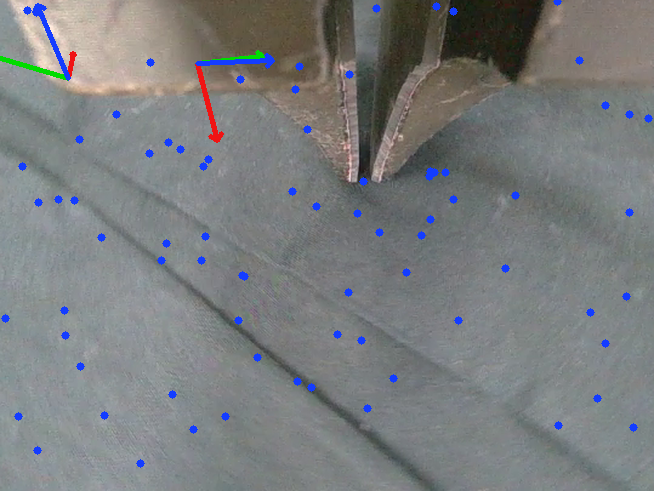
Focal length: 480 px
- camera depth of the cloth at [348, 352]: 14 centimeters
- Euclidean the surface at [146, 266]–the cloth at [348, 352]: 7 centimeters
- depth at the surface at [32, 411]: 15 centimeters
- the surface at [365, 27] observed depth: 15 centimeters
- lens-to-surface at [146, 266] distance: 15 centimeters
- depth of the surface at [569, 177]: 14 centimeters
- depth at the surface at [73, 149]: 17 centimeters
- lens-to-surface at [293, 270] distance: 14 centimeters
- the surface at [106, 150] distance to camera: 17 centimeters
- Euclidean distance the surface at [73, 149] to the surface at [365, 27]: 11 centimeters
